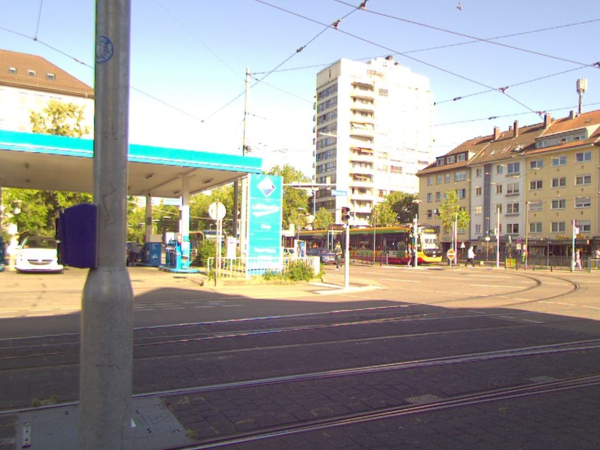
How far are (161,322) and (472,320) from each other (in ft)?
18.0

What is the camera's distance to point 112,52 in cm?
171

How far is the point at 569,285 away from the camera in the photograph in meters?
18.6

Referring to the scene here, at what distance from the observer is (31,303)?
13151 mm

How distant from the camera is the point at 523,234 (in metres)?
70.5

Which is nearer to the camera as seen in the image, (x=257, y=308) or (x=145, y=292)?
(x=257, y=308)

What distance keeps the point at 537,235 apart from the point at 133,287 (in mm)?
62394

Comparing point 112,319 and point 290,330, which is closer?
point 290,330

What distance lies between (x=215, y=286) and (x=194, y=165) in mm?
8637

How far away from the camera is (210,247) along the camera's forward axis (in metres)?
35.3

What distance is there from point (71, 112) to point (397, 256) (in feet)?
114

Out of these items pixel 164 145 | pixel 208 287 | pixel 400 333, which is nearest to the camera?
pixel 400 333

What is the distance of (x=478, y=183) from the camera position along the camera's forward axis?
7821 centimetres

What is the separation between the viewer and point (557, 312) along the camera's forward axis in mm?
10604

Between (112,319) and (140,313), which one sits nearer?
(112,319)

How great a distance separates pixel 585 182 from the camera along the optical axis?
62.5 meters

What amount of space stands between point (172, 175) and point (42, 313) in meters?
17.2

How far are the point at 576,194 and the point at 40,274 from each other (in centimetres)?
6248

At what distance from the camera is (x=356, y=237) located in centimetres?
5187

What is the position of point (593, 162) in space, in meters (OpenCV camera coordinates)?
(35.64, -7.28, 61.63)

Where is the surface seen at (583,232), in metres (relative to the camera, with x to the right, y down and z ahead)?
(35.00, 0.89, 62.35)

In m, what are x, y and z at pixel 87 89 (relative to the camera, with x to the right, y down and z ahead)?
(-0.64, -0.39, 1.65)

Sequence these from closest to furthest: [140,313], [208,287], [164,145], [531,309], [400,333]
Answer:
[400,333], [140,313], [531,309], [208,287], [164,145]
